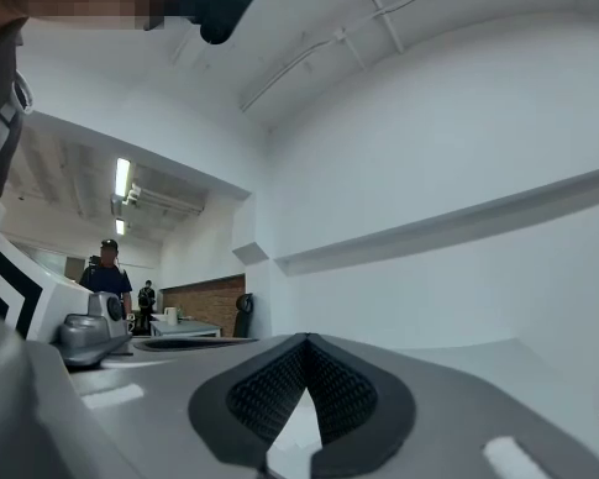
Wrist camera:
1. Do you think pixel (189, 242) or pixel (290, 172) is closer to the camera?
Pixel (290, 172).
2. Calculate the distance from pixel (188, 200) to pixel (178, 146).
2.7 m.
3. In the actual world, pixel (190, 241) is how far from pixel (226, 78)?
3.2 m.
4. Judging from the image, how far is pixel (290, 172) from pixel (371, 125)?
0.9 m.
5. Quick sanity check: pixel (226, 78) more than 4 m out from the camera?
No.
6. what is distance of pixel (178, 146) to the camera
1.4 m.
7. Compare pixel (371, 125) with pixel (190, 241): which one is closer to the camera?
Pixel (371, 125).
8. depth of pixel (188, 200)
3.7 m.
